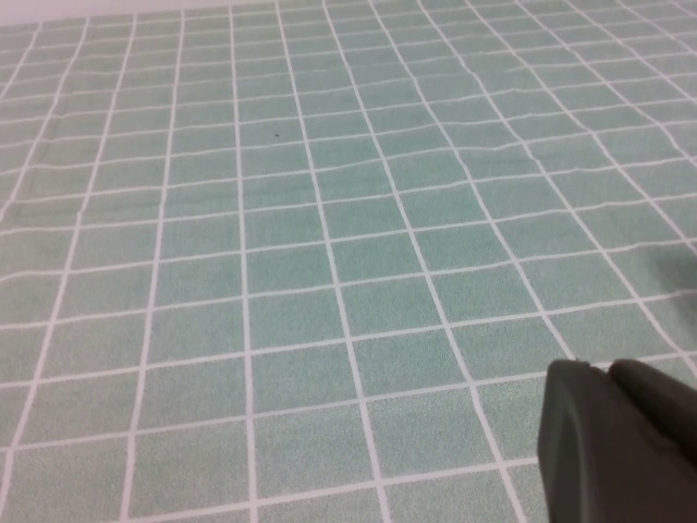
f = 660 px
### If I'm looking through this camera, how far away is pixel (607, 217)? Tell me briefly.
From the viewpoint of this photo, pixel (607, 217) is 400 mm away.

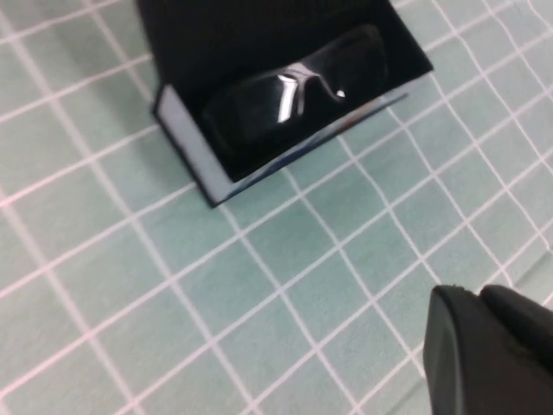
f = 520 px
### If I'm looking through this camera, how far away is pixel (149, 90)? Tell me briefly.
From the viewpoint of this photo, pixel (149, 90) is 325 mm away.

